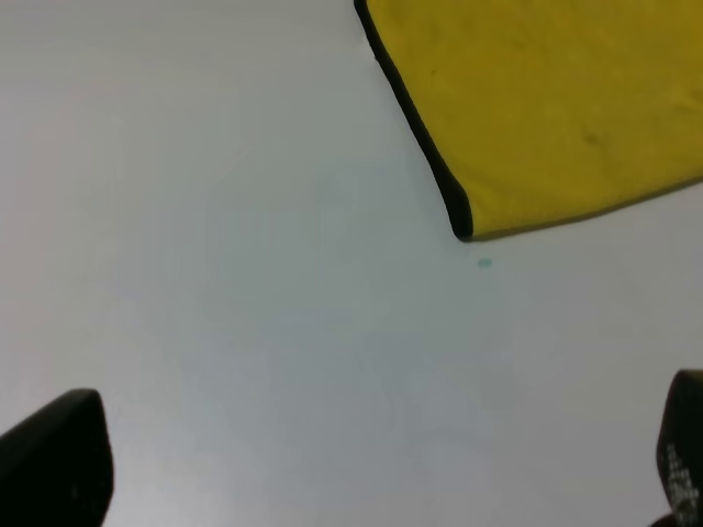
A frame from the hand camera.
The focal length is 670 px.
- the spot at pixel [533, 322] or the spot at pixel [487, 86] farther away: the spot at pixel [487, 86]
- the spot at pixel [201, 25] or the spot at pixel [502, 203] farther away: the spot at pixel [201, 25]
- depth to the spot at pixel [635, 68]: 494 millimetres
